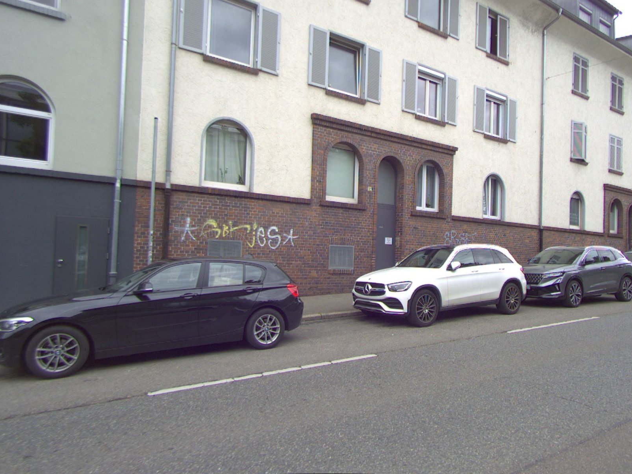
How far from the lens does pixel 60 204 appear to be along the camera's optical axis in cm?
838

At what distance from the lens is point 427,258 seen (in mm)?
9956

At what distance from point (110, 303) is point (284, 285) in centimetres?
254

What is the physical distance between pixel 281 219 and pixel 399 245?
4.28 meters

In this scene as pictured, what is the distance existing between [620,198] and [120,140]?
23.4m

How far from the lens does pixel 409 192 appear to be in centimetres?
1304

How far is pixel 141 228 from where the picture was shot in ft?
29.9

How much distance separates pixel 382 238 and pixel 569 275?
214 inches

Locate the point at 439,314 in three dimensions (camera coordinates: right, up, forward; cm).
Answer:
(282, -170, 876)

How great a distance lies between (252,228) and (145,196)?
2.67 m

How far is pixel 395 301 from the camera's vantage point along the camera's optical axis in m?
7.56

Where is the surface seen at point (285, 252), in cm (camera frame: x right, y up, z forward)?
(-84, -42, 1085)

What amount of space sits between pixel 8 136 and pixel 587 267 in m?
17.2

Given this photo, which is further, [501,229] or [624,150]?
[624,150]

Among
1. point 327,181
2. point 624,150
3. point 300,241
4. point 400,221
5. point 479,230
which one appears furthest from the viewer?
point 624,150

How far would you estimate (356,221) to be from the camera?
12.0m

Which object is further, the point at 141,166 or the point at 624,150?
the point at 624,150

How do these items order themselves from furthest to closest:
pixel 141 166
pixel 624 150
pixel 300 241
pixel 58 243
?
pixel 624 150, pixel 300 241, pixel 141 166, pixel 58 243

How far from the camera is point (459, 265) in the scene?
8.44 m

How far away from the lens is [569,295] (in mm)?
10266

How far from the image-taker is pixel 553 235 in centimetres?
1711

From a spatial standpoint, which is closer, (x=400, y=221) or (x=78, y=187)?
(x=78, y=187)

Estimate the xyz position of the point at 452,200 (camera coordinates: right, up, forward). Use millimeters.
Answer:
(5040, 1270, 14139)
